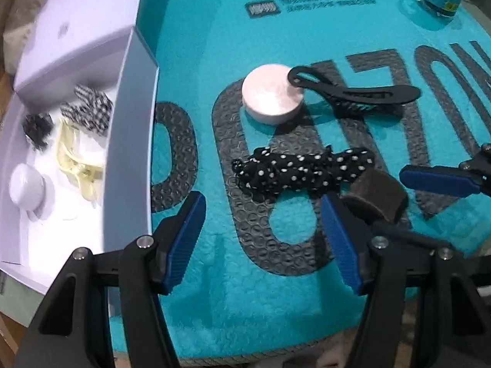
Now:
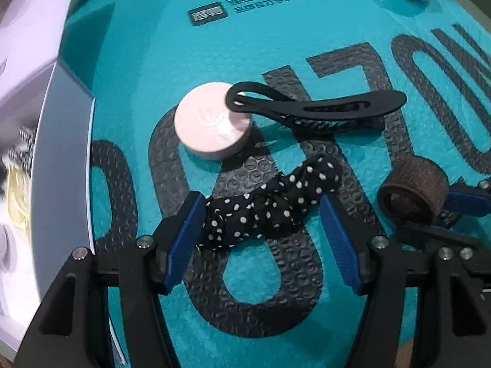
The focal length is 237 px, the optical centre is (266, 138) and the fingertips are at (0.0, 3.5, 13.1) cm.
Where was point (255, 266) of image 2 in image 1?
[297, 211]
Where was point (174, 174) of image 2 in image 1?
[233, 134]
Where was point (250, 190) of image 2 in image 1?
[300, 152]
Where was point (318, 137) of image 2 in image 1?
[352, 116]
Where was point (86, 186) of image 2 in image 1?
[148, 139]
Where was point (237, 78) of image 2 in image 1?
[292, 64]
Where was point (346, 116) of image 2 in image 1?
[374, 101]
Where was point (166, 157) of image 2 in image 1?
[227, 120]
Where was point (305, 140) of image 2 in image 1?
[342, 117]
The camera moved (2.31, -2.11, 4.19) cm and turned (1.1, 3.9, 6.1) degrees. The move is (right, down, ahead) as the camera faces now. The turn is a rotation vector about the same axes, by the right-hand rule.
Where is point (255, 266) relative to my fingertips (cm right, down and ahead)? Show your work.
Match in image 1: (297, 211)
Lens distortion: too large to triangulate
Depth by eye ≈ 12.5 cm
Right of the camera ≈ -0.7 cm
Down from the camera ≈ 7.5 cm
From the fingertips = (right, down, depth) - fingertips = (-0.7, 7.5, 12.5) - (0.0, 3.5, 13.1) = (-0.7, 4.0, -0.6) cm
If I closed now, would that point be between the fingertips? no
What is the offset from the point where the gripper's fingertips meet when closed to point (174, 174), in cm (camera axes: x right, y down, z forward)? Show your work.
Match in image 1: (233, 134)
Lens distortion: too large to triangulate
Depth by eye ≈ 15.1 cm
Right of the camera ≈ -6.3 cm
Down from the camera ≈ 2.5 cm
From the fingertips = (right, down, depth) - fingertips = (-6.3, 2.5, 15.1) - (0.0, 3.5, 13.1) = (-6.3, -1.0, 2.0) cm
If I closed now, would that point be between the fingertips? no
